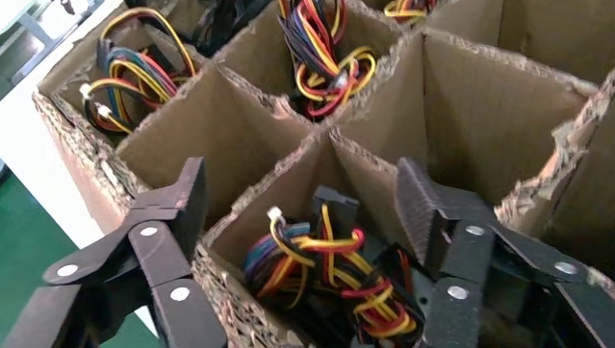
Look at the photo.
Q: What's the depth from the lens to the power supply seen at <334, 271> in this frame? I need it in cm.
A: The power supply seen at <334, 271> sits about 17 cm away.
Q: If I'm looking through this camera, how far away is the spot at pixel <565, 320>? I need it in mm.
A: About 92 mm from the camera.
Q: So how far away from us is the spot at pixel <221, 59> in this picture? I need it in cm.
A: It's roughly 26 cm from the lens.
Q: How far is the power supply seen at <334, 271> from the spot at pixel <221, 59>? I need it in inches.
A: Looks like 6 in.
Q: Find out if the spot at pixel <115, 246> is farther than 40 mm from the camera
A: yes
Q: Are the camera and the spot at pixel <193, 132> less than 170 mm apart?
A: no
